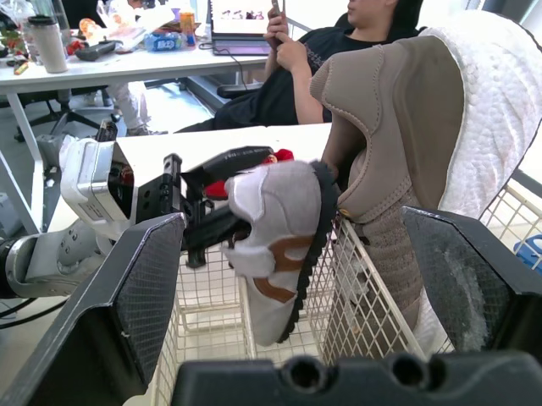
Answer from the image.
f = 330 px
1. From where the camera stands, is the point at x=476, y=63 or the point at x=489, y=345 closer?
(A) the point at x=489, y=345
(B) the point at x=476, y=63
A
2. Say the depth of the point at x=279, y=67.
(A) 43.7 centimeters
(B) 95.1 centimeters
B
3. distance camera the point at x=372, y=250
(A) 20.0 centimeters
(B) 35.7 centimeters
A
